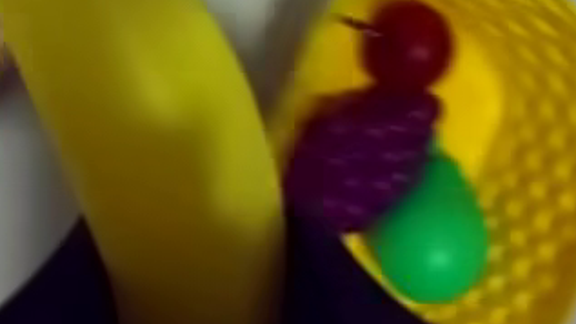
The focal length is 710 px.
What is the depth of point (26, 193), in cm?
35.0
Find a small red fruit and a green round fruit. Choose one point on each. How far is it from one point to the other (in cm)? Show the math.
Small red fruit: pixel (407, 39), depth: about 33.6 cm
Green round fruit: pixel (426, 241), depth: about 33.4 cm
Gap in the image plane: about 10.1 cm
Depth gap = 33.6 - 33.4 = 0.2 cm
Straight-line distance = sqrt(gap in the image plane^2 + depth gap^2) = sqrt(10.1^2 + 0.2^2) = 10.1 cm
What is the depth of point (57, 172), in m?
0.35
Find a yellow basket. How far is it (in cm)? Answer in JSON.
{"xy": [540, 131], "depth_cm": 35.9}
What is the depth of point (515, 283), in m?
0.34
